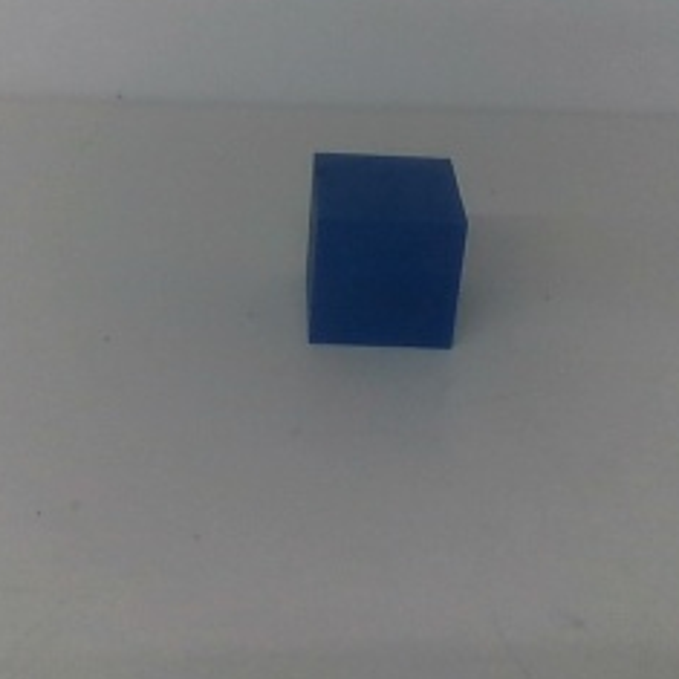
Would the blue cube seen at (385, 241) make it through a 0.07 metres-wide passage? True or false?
true
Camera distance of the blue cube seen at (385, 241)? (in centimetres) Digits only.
43.7
